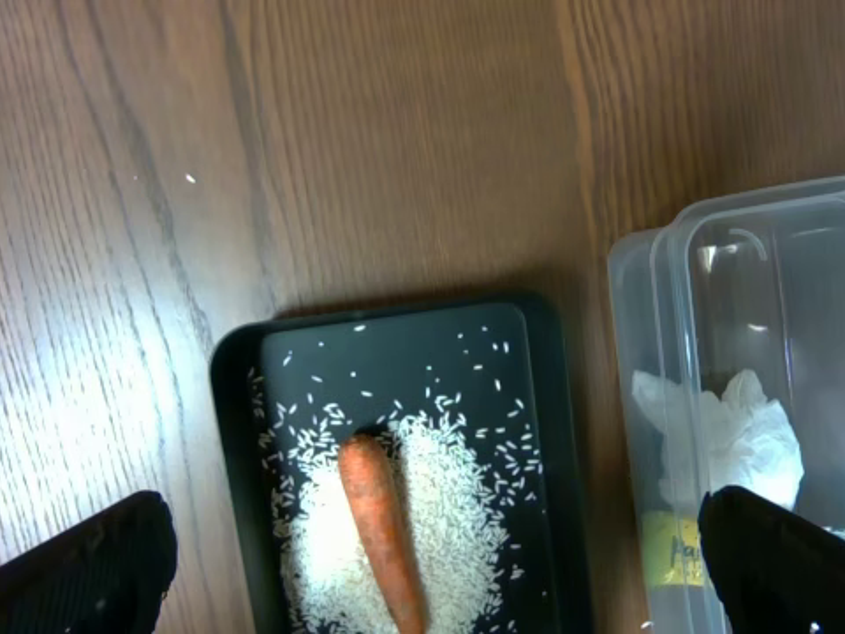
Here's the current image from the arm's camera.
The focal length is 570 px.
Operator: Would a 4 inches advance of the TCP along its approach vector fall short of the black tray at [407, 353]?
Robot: Yes.
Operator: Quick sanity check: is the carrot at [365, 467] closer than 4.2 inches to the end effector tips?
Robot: No.
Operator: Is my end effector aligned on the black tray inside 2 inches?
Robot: No.
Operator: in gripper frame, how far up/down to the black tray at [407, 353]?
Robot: Down: 3.8 inches.
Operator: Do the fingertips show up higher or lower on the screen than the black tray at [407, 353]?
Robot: Lower.
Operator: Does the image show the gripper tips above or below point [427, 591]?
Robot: Above.
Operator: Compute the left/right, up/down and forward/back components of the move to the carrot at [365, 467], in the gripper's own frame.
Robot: Left: 1.5 inches, down: 5.6 inches, forward: 7.0 inches.
